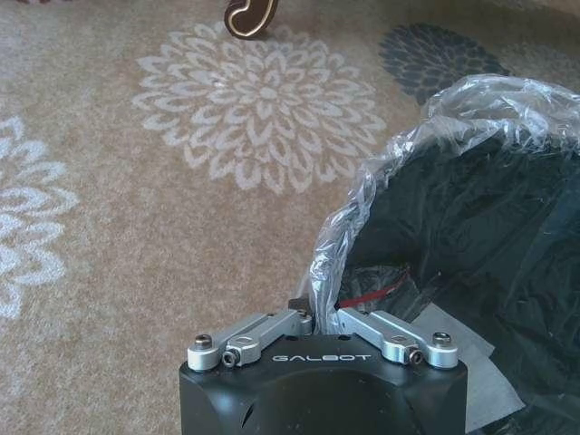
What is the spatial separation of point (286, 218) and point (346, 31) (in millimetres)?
538

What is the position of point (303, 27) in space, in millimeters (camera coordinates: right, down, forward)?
(25, -430, 779)

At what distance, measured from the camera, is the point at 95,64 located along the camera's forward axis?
58.7cm

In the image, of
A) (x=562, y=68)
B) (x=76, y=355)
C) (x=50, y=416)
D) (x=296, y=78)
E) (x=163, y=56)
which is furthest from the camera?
(x=562, y=68)

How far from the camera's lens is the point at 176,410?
37.4 cm

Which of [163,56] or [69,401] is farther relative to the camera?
[163,56]

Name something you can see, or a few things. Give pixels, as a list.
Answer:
- clear crinkly liner bag [427, 137]

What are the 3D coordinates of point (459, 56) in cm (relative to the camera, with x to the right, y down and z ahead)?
(41.5, -41.3, 87.7)

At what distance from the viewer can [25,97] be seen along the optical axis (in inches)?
20.61

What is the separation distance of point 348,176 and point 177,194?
0.902 feet

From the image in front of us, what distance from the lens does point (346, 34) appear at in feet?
2.643

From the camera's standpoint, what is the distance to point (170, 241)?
1.529 feet

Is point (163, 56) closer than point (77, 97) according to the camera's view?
No

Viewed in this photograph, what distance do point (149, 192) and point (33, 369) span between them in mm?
242

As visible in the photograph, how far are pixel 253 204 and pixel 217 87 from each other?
0.809 ft

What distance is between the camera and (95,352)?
383 mm

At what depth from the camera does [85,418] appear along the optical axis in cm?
35.3

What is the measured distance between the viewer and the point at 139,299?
1.381 ft
